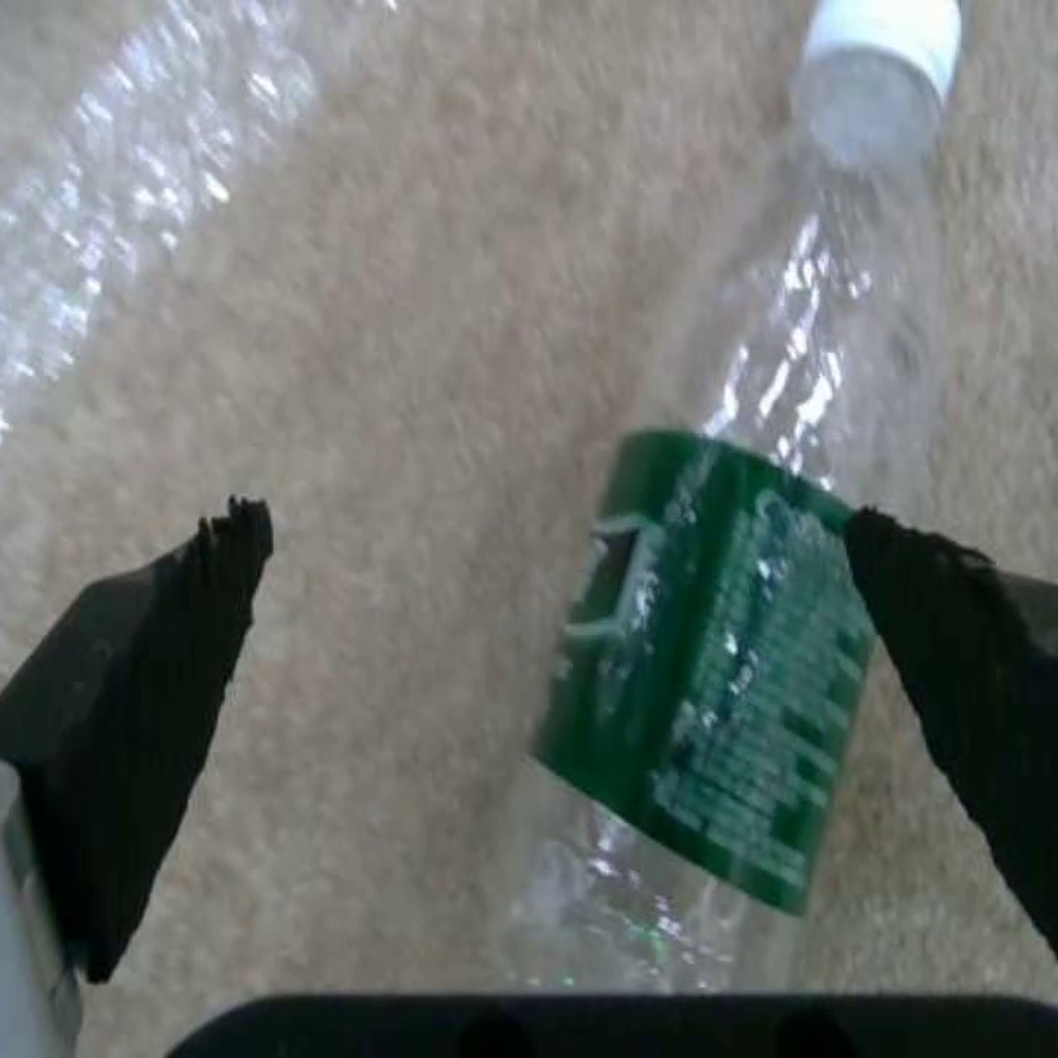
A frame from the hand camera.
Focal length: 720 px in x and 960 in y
<question>is the green label thinner than 3 centimeters across
Yes or no?</question>
<answer>no</answer>
<question>From where this photo was taken, how far away is the green label?</question>
<answer>Approximately 12.5 centimeters.</answer>
